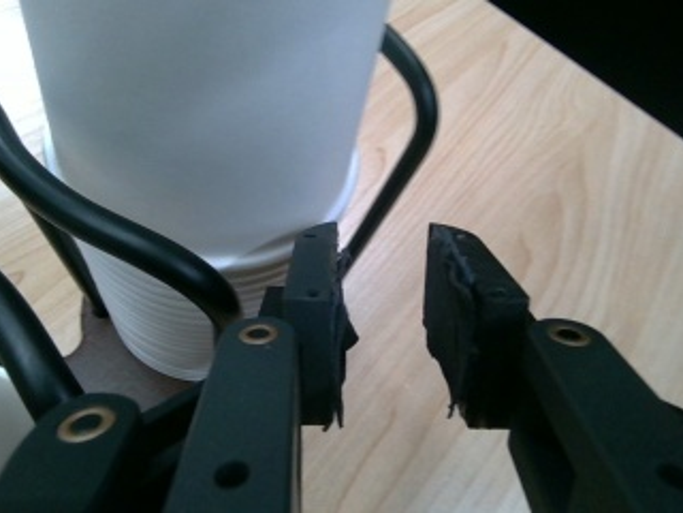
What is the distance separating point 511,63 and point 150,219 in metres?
0.35

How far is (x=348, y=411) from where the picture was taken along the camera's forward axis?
7.86 inches

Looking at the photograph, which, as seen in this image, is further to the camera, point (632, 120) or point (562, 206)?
point (632, 120)

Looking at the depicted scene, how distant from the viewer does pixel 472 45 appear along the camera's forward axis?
0.36 meters

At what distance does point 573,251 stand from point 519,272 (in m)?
0.04

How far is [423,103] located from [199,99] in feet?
0.21

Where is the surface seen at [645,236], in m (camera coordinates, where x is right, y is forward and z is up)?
(0.199, 0.303, 0.013)

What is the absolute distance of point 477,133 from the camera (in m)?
0.31

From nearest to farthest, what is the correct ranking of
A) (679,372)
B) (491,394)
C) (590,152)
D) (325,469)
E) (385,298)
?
(491,394)
(325,469)
(385,298)
(679,372)
(590,152)

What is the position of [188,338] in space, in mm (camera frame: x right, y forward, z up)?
(-45, 137, -24)

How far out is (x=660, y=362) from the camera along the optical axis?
0.26 meters

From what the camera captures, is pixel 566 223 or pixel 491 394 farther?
pixel 566 223

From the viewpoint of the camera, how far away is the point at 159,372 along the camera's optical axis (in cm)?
17.6

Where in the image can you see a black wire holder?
[86,219]

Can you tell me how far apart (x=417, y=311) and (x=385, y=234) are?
0.05m

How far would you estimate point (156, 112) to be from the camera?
2.94 inches

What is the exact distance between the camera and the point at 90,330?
0.583 feet

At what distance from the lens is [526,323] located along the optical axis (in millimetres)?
75
